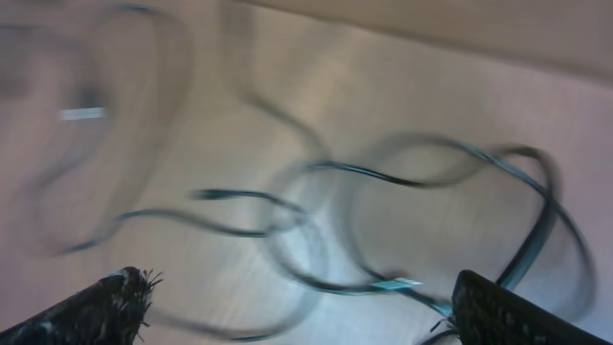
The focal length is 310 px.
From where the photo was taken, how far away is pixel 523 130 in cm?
26.3

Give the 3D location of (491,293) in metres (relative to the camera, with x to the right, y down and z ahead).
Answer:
(0.048, 0.031, 0.078)

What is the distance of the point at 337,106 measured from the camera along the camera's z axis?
0.300m

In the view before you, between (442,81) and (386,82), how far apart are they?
0.162 feet

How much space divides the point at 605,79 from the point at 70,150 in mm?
538

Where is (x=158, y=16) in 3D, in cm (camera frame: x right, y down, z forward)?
(-17.0, -18.1, 36.2)

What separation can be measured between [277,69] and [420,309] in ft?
0.856

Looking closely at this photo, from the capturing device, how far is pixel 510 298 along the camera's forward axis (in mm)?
74

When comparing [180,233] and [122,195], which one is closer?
[180,233]

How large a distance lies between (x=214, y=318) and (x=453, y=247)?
9.07 inches

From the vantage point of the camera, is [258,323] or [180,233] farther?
[180,233]

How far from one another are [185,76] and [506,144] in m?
0.325

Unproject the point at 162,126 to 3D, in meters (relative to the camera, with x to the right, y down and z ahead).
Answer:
(-0.155, -0.048, 0.341)

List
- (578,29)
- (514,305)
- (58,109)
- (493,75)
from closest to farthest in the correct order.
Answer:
(514,305) < (578,29) < (493,75) < (58,109)

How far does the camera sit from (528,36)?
0.823 ft

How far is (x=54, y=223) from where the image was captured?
35.5cm

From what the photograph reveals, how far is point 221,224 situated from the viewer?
31.0 cm

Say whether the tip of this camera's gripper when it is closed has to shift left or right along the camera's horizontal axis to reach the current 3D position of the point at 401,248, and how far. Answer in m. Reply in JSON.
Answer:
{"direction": "right", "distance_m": 0.086}

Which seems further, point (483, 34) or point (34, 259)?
point (34, 259)

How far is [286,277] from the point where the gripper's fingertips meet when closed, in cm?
20.5

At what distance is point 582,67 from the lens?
0.831ft

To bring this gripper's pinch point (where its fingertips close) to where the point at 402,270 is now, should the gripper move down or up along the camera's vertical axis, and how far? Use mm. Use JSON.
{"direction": "down", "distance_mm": 52}

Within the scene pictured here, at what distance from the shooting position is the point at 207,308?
0.302 m

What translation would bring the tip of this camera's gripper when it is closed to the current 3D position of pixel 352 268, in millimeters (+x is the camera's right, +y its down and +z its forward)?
(44, 53, 183)

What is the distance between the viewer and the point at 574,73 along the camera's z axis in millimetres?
260

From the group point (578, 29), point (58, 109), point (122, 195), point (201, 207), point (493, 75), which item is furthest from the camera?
point (58, 109)

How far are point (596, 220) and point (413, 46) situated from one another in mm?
208
